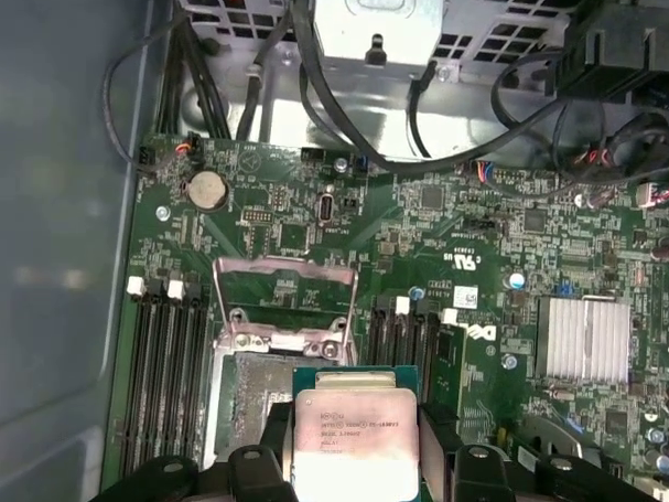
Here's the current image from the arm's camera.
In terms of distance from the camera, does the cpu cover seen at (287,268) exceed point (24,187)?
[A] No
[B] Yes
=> B
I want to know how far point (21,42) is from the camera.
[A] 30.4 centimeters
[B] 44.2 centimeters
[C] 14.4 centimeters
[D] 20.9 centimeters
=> C
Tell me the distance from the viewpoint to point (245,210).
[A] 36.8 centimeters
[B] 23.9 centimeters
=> B
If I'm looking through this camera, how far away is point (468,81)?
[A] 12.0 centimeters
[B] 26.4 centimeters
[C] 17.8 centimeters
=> B
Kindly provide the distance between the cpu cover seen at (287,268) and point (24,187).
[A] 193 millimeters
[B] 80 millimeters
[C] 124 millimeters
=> C
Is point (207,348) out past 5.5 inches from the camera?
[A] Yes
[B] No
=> A
